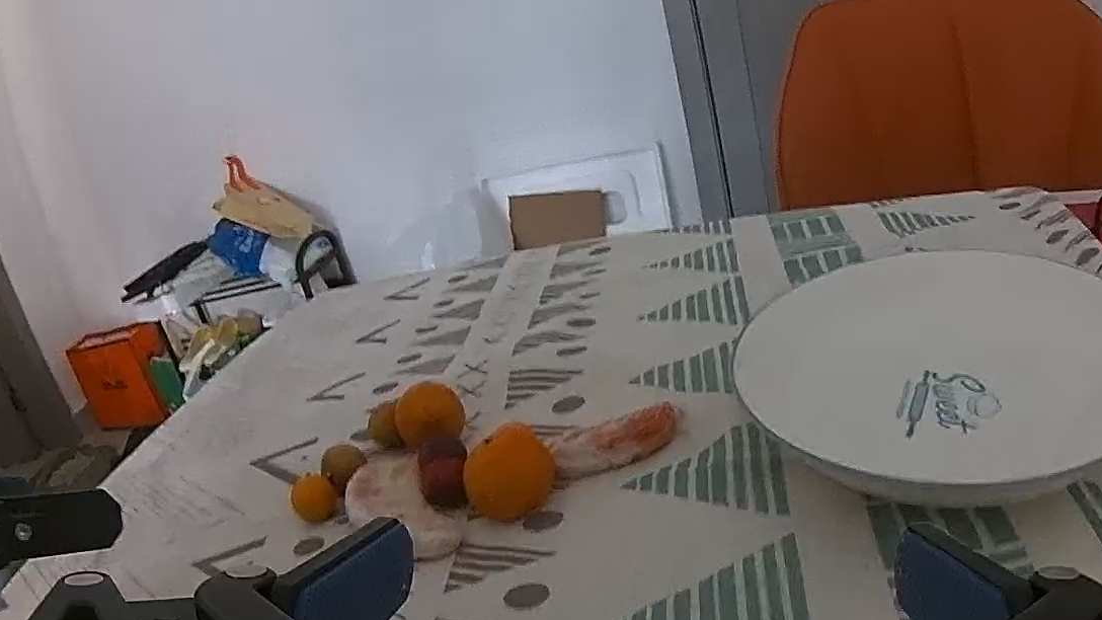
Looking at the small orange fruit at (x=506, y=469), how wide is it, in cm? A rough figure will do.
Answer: roughly 4 cm
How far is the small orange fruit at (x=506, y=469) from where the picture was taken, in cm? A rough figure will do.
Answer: roughly 33 cm
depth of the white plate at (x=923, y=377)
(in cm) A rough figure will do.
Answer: roughly 36 cm
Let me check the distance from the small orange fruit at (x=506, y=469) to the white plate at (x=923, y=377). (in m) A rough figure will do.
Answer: roughly 0.21 m
